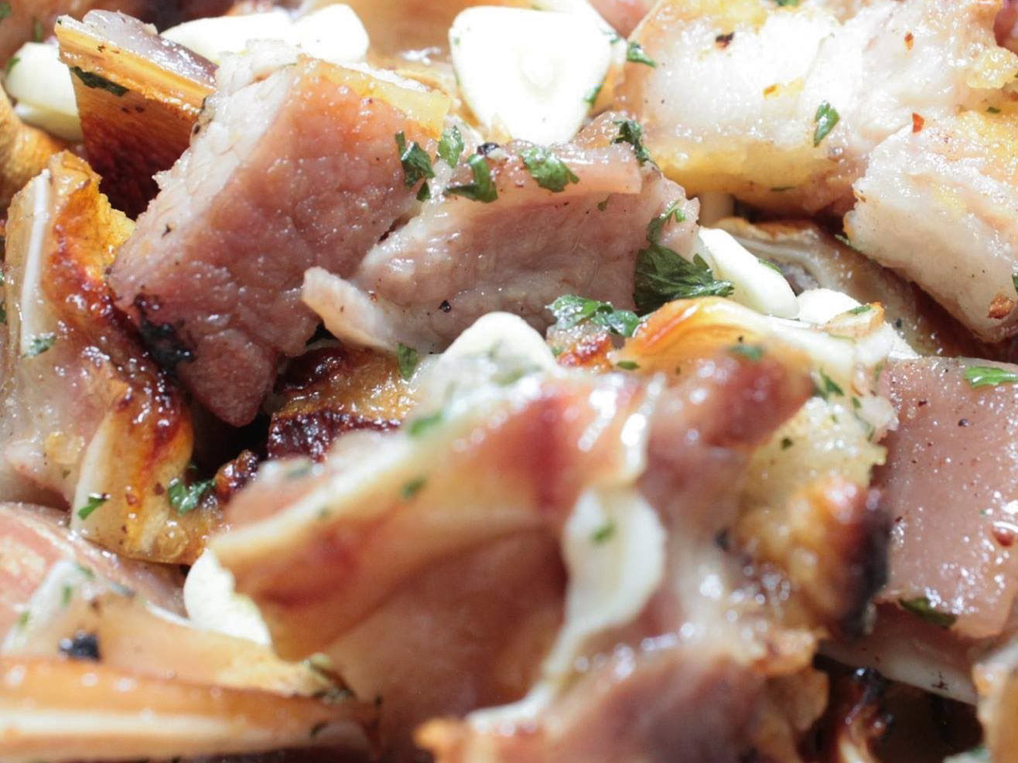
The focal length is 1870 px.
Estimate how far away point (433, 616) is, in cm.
13.4
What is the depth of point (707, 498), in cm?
13.2
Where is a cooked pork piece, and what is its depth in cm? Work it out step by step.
Position in the image: (520, 507)
Endpoints: (240, 498), (806, 650)
Size in the image = sqrt((806 - 240)**2 + (650 - 498)**2) = 586 px
Actual size ~ 4.0 cm
Distance from the camera = focal length * actual size / size in the image = 1870 * 4.0 / 586 = 12.8 cm
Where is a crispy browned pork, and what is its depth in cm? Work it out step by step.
Position in the image: (267, 217)
Endpoints: (169, 366), (359, 72)
Size in the image = sqrt((359 - 169)**2 + (366 - 72)**2) = 350 px
Actual size ~ 2.9 cm
Distance from the camera = focal length * actual size / size in the image = 1870 * 2.9 / 350 = 15.5 cm
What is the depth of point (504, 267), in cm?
16.3
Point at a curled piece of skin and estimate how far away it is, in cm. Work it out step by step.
Position in the image: (79, 387)
Endpoints: (25, 187), (129, 555)
Size in the image = sqrt((129 - 25)**2 + (555 - 187)**2) = 382 px
Actual size ~ 3.2 cm
Distance from the camera = focal length * actual size / size in the image = 1870 * 3.2 / 382 = 15.7 cm
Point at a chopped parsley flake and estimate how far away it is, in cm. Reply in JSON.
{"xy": [671, 271], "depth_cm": 16.5}
